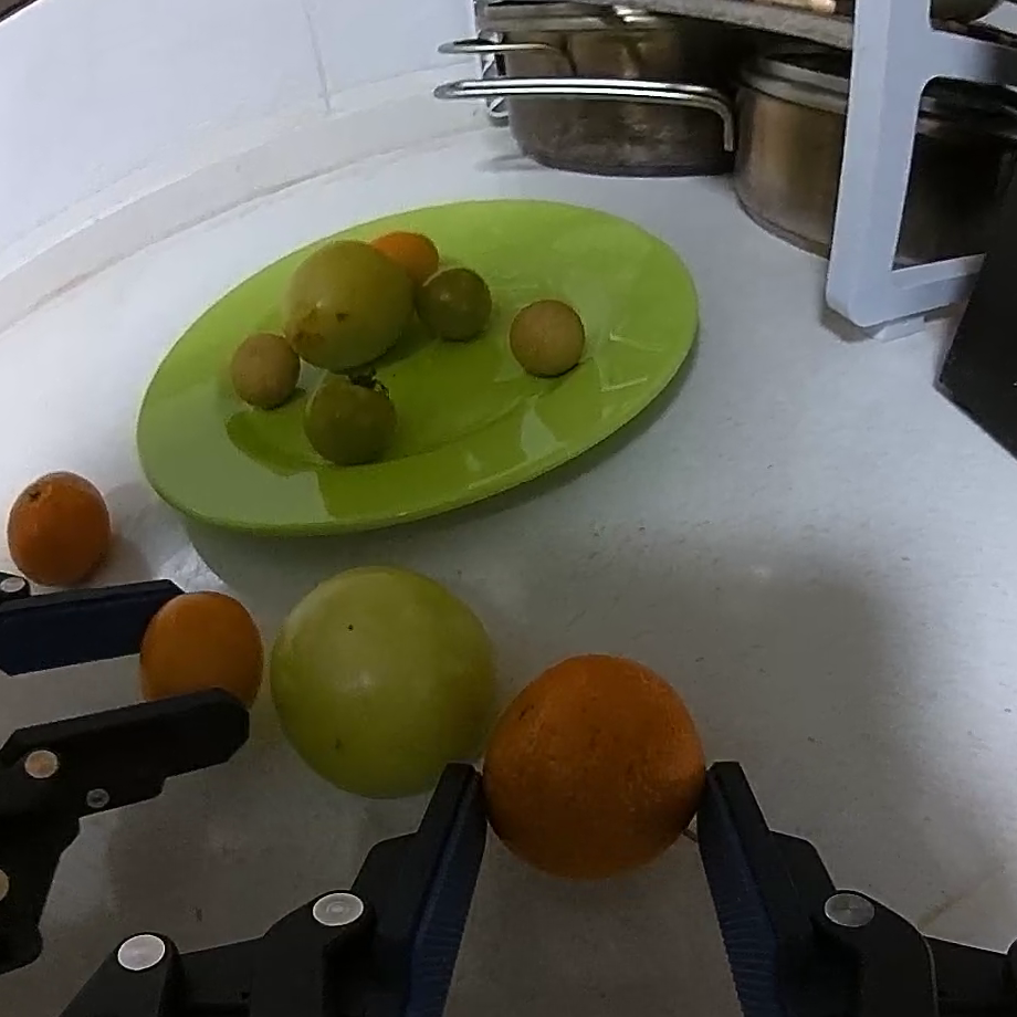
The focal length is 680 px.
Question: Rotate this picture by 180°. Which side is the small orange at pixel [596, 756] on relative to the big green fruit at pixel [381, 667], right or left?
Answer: left

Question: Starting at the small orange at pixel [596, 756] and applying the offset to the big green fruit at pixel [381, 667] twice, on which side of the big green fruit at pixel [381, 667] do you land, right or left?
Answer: left

